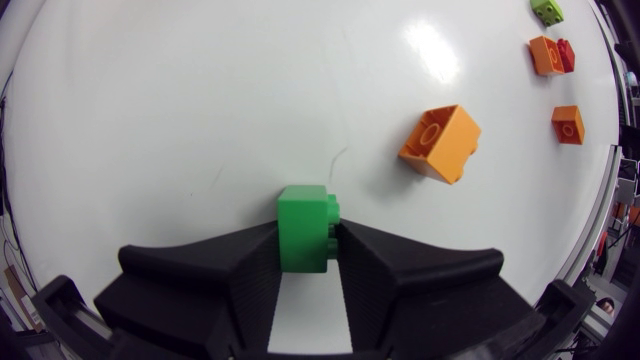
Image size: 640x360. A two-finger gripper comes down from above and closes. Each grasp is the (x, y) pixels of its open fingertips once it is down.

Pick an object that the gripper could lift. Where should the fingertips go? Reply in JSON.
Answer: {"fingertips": [[378, 109], [472, 174]]}

